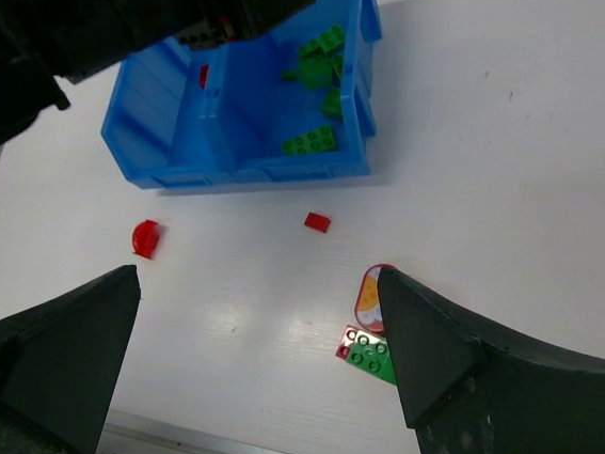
the green brick located at (368,355) depth ... 36.4 cm.
the green brick located at (368,355) side relative to gripper (left/right) ... Right.
